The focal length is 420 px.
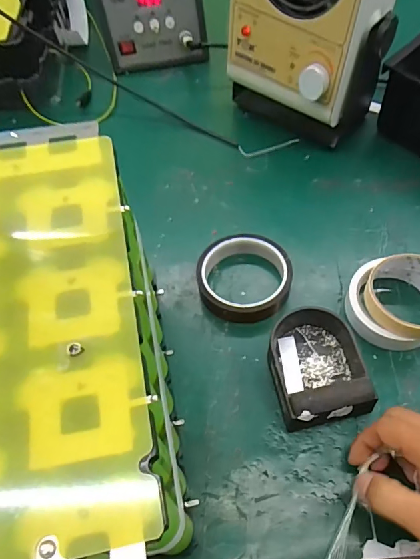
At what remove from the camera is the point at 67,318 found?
25.6cm

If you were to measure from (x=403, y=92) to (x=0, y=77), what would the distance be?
1.504 ft

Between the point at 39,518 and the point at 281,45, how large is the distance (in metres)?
0.481

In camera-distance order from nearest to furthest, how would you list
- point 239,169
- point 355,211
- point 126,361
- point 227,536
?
point 126,361, point 227,536, point 355,211, point 239,169

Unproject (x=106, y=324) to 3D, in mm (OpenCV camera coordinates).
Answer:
(-58, 28, 252)

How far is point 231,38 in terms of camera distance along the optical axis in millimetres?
524

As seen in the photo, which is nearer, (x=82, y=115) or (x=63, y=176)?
(x=63, y=176)

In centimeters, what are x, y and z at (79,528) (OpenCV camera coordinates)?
(-6.1, 11.5, 18.4)

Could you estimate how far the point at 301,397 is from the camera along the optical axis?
12.71 inches

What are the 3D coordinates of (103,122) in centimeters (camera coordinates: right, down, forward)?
(-12.3, -17.9, 58.2)

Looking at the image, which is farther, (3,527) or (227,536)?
(227,536)

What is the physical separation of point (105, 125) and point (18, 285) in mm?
356

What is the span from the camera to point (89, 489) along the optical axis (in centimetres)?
19.6

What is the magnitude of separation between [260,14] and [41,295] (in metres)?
0.380

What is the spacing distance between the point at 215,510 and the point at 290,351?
0.151 metres

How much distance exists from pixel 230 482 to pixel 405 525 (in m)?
0.136

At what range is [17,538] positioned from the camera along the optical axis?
185 millimetres

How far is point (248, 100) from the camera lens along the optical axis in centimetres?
58.1

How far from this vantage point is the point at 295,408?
0.318 m

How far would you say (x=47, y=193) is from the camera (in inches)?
12.45

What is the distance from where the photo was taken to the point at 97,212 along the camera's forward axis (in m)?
0.304

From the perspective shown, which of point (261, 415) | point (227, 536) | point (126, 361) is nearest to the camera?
point (126, 361)

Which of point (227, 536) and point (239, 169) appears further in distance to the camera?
point (239, 169)
